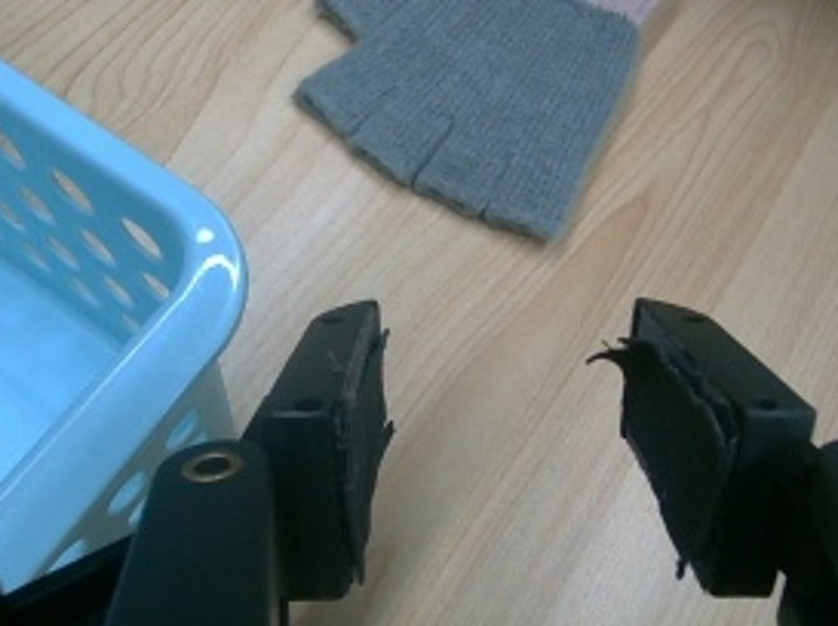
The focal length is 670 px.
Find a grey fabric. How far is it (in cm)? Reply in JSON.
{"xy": [468, 96], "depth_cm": 22.1}
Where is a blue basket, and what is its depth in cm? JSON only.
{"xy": [29, 280], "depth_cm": 17.1}
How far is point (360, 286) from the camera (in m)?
0.192
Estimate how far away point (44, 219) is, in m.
0.130
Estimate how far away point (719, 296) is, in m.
0.214
